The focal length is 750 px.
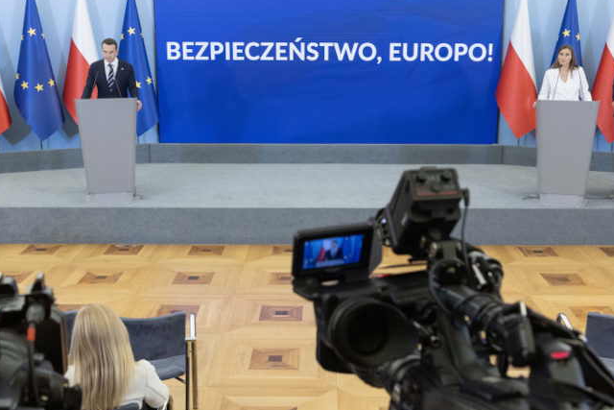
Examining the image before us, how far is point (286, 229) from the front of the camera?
6175mm

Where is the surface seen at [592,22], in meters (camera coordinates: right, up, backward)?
(2.95, 1.88, -7.68)

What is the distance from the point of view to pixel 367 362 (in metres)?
1.58

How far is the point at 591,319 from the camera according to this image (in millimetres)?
3345

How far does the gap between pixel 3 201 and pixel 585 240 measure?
4857 millimetres

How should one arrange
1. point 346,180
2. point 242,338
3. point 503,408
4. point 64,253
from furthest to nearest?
point 346,180 → point 64,253 → point 242,338 → point 503,408

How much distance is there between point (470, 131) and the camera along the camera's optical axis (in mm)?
8147

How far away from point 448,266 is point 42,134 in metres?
6.93

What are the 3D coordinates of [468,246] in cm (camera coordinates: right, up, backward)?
(35, -9, -161)

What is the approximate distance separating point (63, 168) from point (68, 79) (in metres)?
0.96

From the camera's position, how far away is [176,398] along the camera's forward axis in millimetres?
3696

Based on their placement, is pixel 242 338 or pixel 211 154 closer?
pixel 242 338

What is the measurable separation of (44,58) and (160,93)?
47.4 inches

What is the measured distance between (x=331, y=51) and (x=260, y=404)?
5.06 m

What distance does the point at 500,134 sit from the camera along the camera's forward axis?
817cm

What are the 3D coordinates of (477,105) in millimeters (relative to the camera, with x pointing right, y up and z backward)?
(1837, 1077, -8069)

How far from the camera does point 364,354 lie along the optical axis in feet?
5.22

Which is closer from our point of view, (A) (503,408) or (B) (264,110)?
(A) (503,408)

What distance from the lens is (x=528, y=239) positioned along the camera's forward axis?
245 inches

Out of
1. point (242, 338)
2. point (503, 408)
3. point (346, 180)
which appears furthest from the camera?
point (346, 180)

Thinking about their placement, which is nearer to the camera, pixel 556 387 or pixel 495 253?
pixel 556 387

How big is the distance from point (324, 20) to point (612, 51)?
2.90 meters

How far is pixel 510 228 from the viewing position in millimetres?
6196
